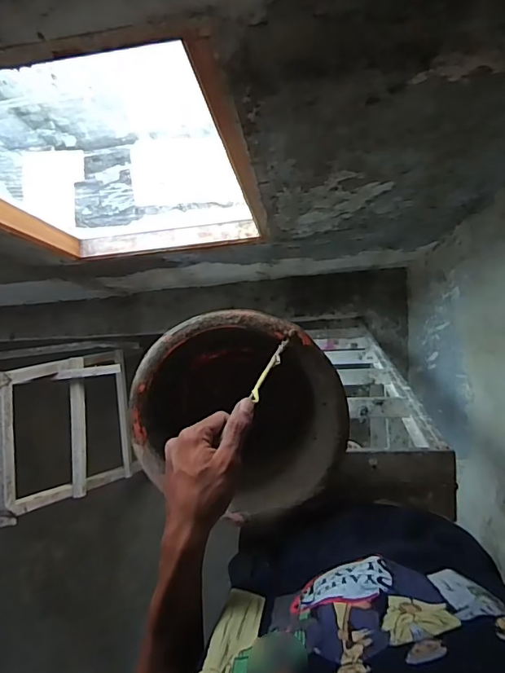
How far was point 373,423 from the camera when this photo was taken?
2.574 meters

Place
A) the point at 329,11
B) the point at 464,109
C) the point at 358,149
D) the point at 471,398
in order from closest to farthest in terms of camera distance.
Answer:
the point at 329,11 → the point at 464,109 → the point at 358,149 → the point at 471,398

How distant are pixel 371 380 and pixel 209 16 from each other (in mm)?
1123

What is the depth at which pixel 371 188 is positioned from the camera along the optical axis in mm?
1290

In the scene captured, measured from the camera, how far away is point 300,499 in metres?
0.650

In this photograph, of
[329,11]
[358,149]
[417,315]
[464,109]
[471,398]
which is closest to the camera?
[329,11]

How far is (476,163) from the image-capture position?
122.0 cm

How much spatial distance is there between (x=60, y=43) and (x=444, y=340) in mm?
1727

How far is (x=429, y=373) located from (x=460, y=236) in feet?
2.158

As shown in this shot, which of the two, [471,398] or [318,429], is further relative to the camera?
[471,398]

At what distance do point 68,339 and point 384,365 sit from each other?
183.3 cm

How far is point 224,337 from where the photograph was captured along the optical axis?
0.809 metres

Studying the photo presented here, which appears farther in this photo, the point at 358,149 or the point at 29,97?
the point at 358,149

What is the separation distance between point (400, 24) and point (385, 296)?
1.966 m

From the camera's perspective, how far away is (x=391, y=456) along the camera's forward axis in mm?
836

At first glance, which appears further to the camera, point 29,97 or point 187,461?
point 29,97

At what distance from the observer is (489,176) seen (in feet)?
4.372

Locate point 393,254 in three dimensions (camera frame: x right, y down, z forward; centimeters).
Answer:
(68.6, -40.0, 235.6)

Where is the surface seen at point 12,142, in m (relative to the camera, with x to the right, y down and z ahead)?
(-0.510, -0.411, 1.026)

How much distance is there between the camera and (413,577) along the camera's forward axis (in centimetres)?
42.4

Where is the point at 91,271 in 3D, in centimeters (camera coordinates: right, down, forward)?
(-69.7, -28.1, 209.1)

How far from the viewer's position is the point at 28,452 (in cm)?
264.2

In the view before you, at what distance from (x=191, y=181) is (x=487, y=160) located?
0.816m
